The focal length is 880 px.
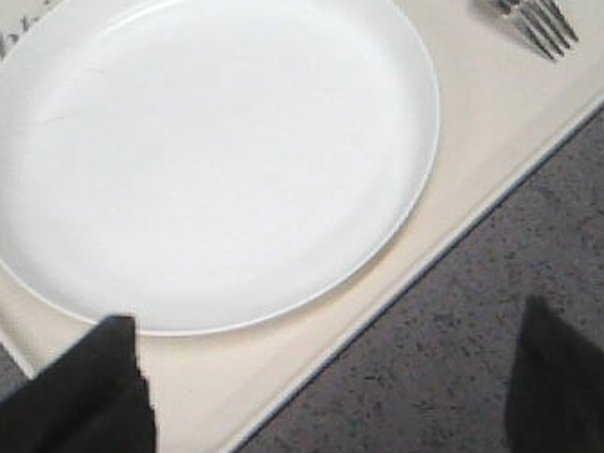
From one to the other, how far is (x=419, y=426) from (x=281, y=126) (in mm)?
132

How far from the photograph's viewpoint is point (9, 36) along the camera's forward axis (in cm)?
40.1

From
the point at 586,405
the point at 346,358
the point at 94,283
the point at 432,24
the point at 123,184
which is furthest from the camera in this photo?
the point at 432,24

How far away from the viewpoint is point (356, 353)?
30.9 centimetres

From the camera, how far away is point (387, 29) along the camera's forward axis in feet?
1.181

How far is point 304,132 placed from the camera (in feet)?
1.157

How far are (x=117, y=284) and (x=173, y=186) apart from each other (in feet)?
0.148

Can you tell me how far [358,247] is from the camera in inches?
12.61

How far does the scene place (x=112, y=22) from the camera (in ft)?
1.271

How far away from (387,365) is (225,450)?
61 millimetres

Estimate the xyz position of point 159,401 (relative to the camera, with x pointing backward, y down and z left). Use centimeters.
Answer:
(-30.7, 5.9, 4.9)

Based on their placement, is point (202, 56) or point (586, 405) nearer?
point (586, 405)

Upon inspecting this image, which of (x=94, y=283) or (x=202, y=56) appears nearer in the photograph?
(x=94, y=283)

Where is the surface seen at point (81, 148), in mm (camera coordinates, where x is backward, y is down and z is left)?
(-363, -32, 90)

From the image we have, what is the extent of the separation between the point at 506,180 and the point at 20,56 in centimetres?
20.5

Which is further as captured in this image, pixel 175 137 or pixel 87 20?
pixel 87 20

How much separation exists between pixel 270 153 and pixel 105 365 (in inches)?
10.08

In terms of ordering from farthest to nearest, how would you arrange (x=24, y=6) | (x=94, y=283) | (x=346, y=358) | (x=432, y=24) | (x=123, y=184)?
1. (x=24, y=6)
2. (x=432, y=24)
3. (x=123, y=184)
4. (x=94, y=283)
5. (x=346, y=358)

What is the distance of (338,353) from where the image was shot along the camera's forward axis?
1.015 feet

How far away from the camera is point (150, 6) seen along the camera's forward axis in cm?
39.1

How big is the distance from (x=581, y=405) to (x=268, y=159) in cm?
26.2

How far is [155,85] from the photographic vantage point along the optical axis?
37.4cm

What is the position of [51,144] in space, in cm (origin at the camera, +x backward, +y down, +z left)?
(-36.6, -3.4, 10.3)
